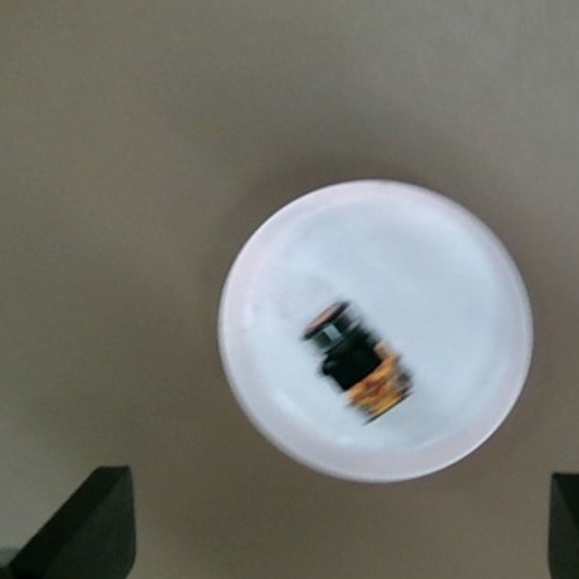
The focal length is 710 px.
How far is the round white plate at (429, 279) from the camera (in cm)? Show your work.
True size ≈ 18.7 cm
Edge pixels: (220, 331), (530, 331)
Size in pixels = 530 − 220 = 310 px
Distance = focal length × true size ÷ size in pixels = 710 × 18.7 ÷ 310 = 42.8 cm
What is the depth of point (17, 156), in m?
0.445
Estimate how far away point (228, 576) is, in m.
0.479
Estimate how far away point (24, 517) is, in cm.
48.8
